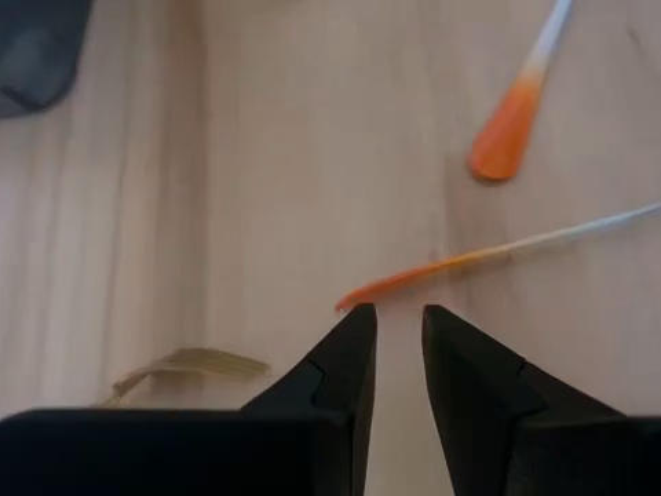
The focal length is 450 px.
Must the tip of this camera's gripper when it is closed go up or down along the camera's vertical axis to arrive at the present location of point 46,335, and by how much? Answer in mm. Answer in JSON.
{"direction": "down", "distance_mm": 22}

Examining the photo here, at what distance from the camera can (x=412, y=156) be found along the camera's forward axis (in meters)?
0.194

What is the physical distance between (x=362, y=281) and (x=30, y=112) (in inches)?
8.80

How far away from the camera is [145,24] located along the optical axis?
26.6 centimetres

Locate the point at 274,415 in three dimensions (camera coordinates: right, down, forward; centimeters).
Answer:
(-0.4, 1.4, 3.6)

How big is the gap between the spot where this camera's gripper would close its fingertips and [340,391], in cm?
4.8

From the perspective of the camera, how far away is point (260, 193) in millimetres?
211

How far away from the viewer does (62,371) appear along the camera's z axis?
214mm

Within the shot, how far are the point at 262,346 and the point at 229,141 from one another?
4.04 inches

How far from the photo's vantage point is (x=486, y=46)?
0.198 meters

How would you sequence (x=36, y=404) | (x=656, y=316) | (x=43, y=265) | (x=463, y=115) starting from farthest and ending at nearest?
(x=43, y=265)
(x=36, y=404)
(x=463, y=115)
(x=656, y=316)

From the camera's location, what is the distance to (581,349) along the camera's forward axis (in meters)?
0.153

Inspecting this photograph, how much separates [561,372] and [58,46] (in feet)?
1.012

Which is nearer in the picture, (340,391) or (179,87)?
(340,391)

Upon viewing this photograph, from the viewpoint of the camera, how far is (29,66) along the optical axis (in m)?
0.267

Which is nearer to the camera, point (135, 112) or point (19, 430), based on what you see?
point (19, 430)

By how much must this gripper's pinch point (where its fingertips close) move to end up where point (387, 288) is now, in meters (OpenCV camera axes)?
(0.005, -0.004, 0.072)

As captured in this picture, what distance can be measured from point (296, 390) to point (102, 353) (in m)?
0.179

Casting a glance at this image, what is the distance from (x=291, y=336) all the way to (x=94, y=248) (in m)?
0.115

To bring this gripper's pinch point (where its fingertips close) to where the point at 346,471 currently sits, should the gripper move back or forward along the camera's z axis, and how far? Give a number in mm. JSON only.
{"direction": "back", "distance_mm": 52}

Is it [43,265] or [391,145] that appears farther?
[43,265]

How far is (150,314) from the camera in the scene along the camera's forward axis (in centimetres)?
20.9

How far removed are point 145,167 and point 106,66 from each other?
3.02 inches

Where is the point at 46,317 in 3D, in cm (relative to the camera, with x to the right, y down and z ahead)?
(-13.8, 3.4, 22.6)

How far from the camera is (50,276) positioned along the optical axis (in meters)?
0.233

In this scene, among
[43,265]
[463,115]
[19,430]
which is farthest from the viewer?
[43,265]

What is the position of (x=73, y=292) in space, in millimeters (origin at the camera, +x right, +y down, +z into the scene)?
(-124, 22, 226)
